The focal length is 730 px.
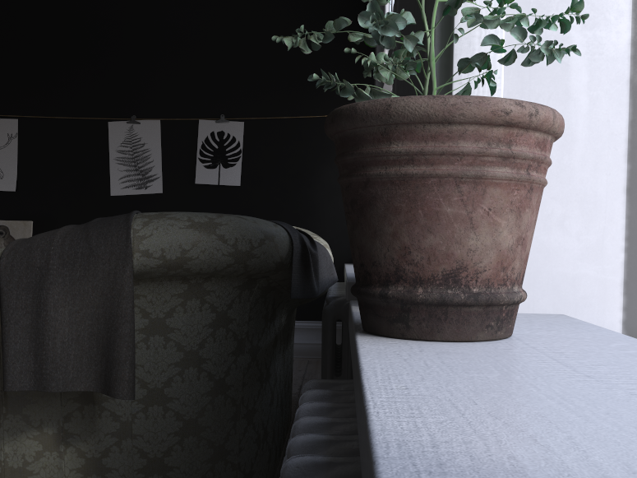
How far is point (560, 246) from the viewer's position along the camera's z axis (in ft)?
4.95

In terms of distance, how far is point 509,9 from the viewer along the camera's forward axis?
4.96ft

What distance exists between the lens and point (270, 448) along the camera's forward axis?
3.04m

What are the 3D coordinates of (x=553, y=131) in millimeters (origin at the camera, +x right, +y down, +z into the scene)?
(342, -156, 1054)

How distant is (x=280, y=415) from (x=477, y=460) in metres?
3.05

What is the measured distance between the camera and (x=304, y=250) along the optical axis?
8.70 feet

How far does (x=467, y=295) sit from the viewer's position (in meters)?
1.03

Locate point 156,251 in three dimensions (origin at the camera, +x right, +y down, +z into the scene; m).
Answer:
(-0.49, 0.04, 2.24)

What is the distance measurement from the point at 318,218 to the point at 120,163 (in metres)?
1.83

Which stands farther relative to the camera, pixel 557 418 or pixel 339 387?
pixel 339 387

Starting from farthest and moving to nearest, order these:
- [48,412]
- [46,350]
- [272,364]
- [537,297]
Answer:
1. [272,364]
2. [48,412]
3. [46,350]
4. [537,297]

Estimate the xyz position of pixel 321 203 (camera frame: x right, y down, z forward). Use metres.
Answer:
(0.03, -0.31, 6.50)

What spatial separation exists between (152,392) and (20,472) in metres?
0.50

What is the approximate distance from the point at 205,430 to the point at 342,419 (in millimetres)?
1676

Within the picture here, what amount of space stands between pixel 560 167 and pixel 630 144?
152 millimetres

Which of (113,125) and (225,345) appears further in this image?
(113,125)

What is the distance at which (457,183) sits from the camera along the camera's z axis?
100cm

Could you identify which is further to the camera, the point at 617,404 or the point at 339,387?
the point at 339,387

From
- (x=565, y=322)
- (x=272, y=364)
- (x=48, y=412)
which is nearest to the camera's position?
(x=565, y=322)

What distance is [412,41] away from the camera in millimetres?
1070

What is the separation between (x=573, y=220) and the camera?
59.4 inches

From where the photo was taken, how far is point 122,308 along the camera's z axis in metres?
2.20

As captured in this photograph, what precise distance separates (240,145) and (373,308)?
219 inches
